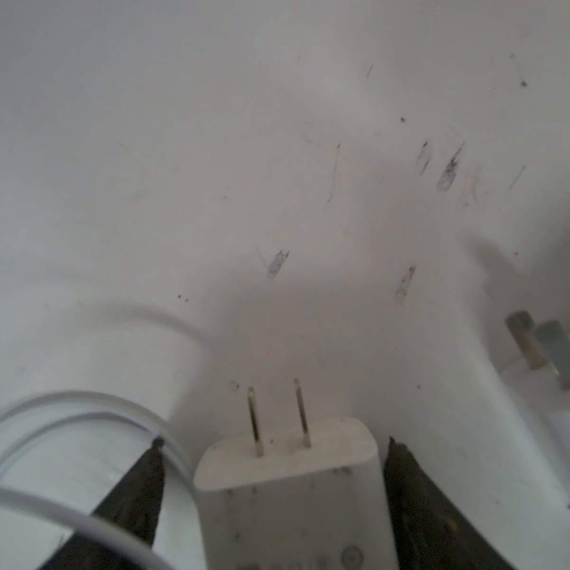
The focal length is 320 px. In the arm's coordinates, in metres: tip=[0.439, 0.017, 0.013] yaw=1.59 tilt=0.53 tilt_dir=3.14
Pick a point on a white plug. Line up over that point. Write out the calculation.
White plug: at (286, 474)
Going straight down, the gripper lands at: (268, 463)
Gap right in the picture ≈ 0.003 m
Gap up in the picture ≈ 0.007 m (measured in the arm's xy plane; from this camera angle, the point appears below the landing spot)
Picture right, in the arm's axes = (cos(yaw), sin(yaw)) = (cos(1.59), sin(1.59)) = (-0.019, 1.000)
Picture up, in the arm's axes = (-sin(yaw), cos(yaw)) = (-1.000, -0.019)
Move = gap right * picture right + gap up * picture up = 0.003 * (-0.019, 1.000) + 0.007 * (-1.000, -0.019) = (-0.007, 0.003) m
Goal = tip + move = (0.439, 0.017) + (-0.007, 0.003) = (0.432, 0.020) m
Length of the move = sqrt((-0.007)^2 + 0.003^2) = 0.008 m
Lined up before the move (within 0.02 m)? 0.008 < 0.02, so yes
